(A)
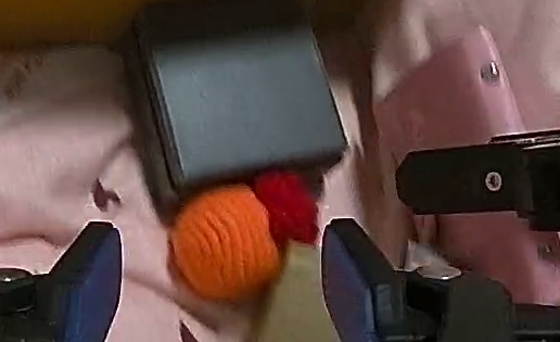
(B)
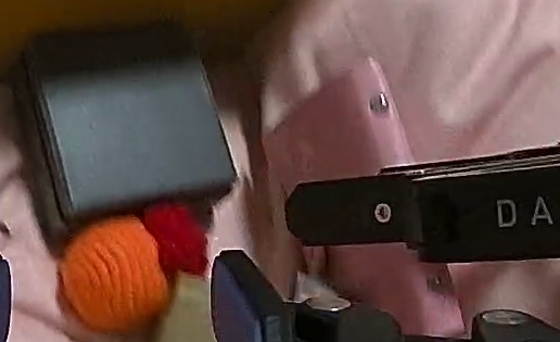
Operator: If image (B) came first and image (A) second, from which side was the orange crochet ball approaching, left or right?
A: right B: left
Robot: B: left
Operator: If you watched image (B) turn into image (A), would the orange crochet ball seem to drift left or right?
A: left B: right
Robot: B: right
